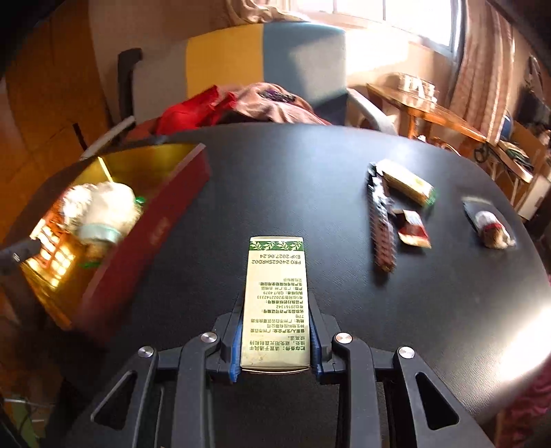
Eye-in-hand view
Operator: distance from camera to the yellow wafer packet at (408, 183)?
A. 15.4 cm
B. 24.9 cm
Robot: B
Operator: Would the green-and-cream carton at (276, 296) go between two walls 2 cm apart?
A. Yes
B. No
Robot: B
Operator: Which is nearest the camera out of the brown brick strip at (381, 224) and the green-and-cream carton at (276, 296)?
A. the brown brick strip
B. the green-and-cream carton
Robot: B
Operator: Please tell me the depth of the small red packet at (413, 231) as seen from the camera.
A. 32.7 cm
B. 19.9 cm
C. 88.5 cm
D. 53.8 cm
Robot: B
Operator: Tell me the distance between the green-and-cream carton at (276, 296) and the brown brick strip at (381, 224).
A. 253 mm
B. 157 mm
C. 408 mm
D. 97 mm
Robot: B
